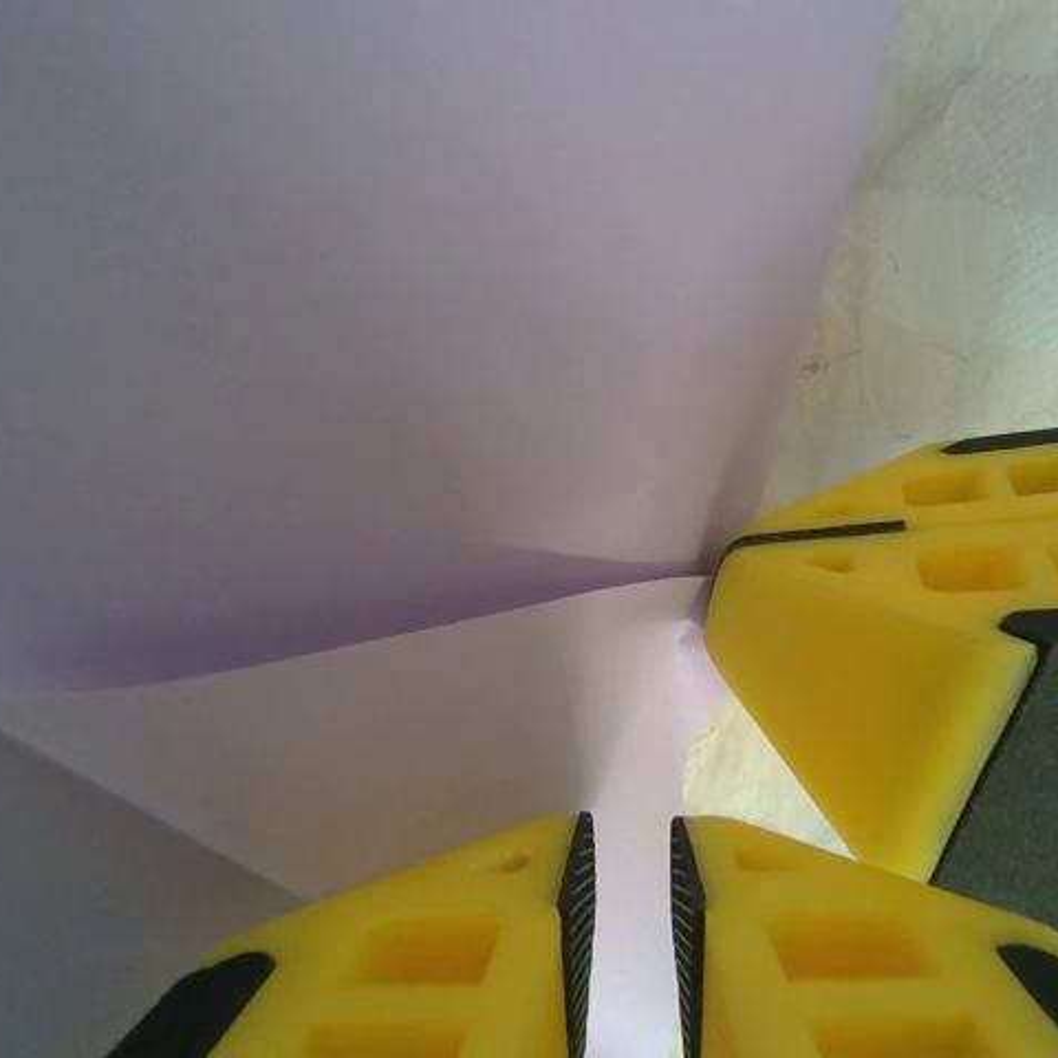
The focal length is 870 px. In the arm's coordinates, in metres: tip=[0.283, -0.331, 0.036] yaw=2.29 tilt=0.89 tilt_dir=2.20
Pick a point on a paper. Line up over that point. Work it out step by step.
Paper: pixel (331, 770)
Going straight down, the gripper lands at: (516, 783)
Gap right in the image ≈ -0.021 m
Gap up in the image ≈ 0.018 m
Image right, in the arm's axes = (cos(yaw), sin(yaw)) = (cos(2.29), sin(2.29)) = (-0.659, 0.752)
Image up, in the arm's axes = (-sin(yaw), cos(yaw)) = (-0.752, -0.659)
Move = gap right · image right + gap up · image up = -0.021 · (-0.659, 0.752) + 0.018 · (-0.752, -0.659) = (0.000, -0.028) m
Target = tip + move = (0.283, -0.331) + (0.000, -0.028) = (0.283, -0.359) m
Length of the move = √(0.000² + (-0.028)²) = 0.028 m
Lined up before moving (within 0.02 m)? 0.028 ≥ 0.02, so no
